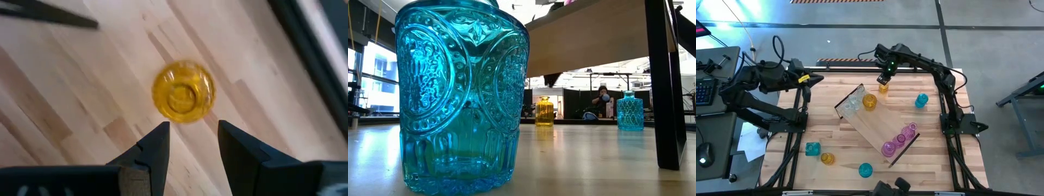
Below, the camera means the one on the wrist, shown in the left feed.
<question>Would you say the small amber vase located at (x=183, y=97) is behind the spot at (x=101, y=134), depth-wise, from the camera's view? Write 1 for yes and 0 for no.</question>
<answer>0</answer>
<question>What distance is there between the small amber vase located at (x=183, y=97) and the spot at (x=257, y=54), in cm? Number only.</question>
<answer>13.4</answer>
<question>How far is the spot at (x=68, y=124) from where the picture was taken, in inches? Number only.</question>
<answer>10.5</answer>
